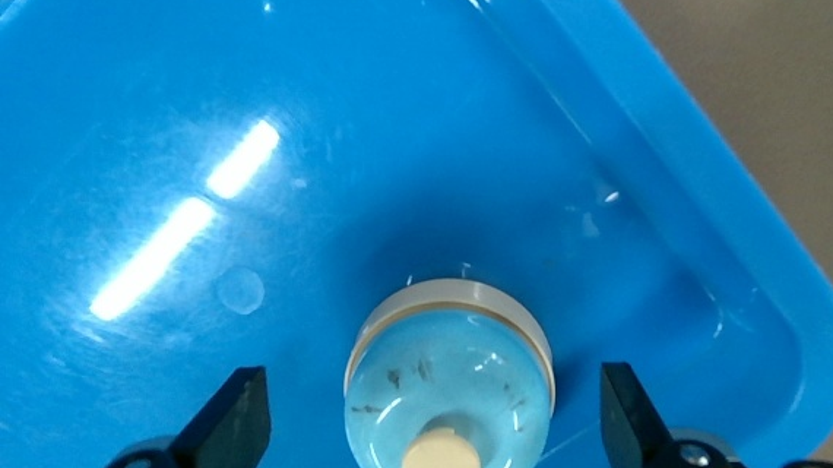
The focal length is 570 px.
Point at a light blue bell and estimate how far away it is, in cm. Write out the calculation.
Pixel: (446, 401)
Edges: (344, 396), (554, 396)
Size in the image = 554 - 344 = 210 px
True size ≈ 5.6 cm
Distance = focal length × true size / size in the image = 570 × 5.6 / 210 = 15.2 cm
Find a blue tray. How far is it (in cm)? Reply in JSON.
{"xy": [293, 34], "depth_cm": 15.7}
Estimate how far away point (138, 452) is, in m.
0.106
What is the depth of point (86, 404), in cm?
18.9
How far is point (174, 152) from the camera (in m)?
0.167
